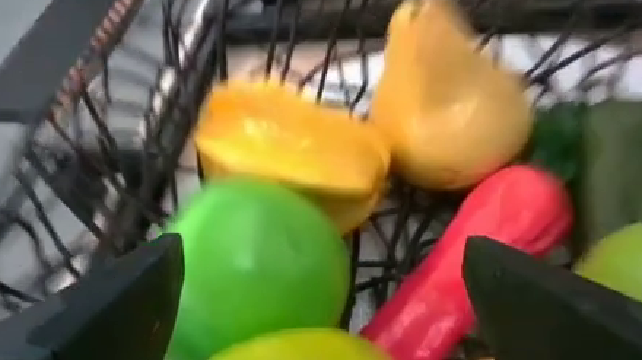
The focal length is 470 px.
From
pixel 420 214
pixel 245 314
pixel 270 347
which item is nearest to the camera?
pixel 270 347

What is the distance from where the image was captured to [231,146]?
19.0 cm

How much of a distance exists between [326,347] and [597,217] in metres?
0.130

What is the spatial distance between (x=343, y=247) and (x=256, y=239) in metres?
0.036

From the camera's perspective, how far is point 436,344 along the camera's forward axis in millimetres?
178

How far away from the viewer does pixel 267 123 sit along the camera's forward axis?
0.198m

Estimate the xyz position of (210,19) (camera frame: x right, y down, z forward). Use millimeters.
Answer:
(-85, -124, 357)

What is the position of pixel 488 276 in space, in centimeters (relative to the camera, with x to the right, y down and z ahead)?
(3.4, 1.9, 9.9)

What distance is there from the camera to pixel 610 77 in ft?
0.908

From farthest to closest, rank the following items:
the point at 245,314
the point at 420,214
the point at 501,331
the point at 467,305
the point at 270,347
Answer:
the point at 420,214 → the point at 467,305 → the point at 245,314 → the point at 270,347 → the point at 501,331

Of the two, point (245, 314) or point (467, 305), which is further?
point (467, 305)

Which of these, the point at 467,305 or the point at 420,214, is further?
the point at 420,214

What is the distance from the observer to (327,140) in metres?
0.202

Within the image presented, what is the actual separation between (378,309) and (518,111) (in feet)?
0.336

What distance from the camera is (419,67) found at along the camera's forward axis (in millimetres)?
201

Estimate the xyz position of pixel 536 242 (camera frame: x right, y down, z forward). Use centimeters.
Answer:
(8.1, 2.4, 18.6)

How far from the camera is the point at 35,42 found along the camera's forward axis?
200.0 cm

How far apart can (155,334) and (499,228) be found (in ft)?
0.469

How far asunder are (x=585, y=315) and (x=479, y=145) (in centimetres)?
13.5

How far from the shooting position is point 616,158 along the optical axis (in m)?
0.196

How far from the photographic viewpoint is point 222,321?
0.138 metres

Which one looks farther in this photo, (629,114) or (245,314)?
(629,114)

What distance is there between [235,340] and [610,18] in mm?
299
